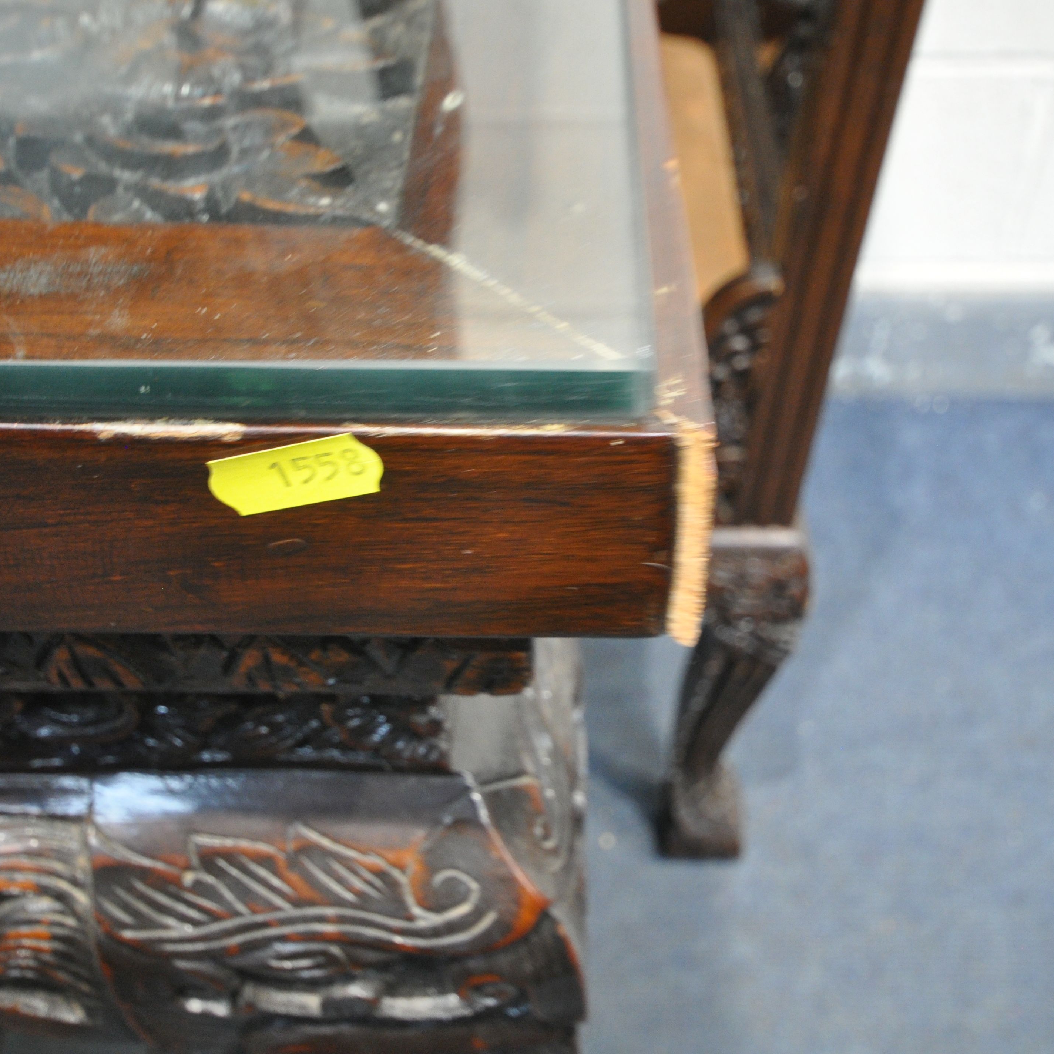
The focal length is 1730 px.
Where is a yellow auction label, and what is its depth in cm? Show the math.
Location: (297, 475)
Endpoints: (211, 486), (381, 464)
Size in pixels = √((381 − 211)² + (486 − 464)²) = 171 px
Actual size ≈ 3.7 cm
Depth = focal length × actual size ÷ size in pixels = 1730 × 3.7 ÷ 171 = 37.4 cm
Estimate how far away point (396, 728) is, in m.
0.492
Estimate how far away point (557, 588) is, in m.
0.394
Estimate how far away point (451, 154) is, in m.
0.419
